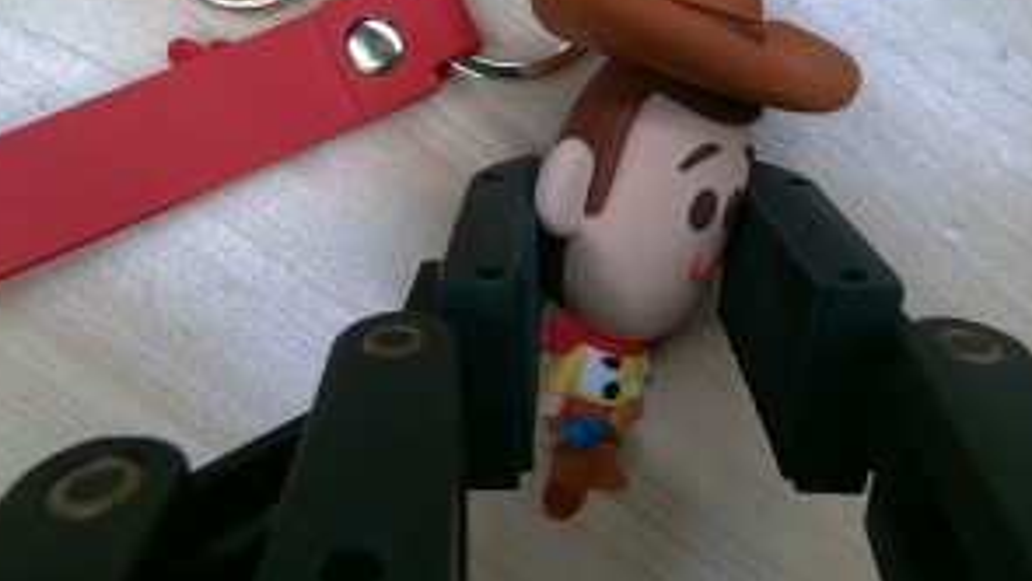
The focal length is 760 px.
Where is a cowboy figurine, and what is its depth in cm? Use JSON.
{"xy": [641, 173], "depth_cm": 8.4}
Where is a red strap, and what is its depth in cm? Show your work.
Position in the image: (15, 201)
Edge pixels: (116, 92), (163, 208)
Size in pixels = sqrt((163 - 116)^2 + (208 - 92)^2) = 125 px
Physical size ≈ 1.6 cm
Depth = focal length * physical size / size in pixels = 760 * 1.6 / 125 = 9.7 cm
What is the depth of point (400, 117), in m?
0.108
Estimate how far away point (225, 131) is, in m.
0.100
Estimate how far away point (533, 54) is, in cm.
10.9
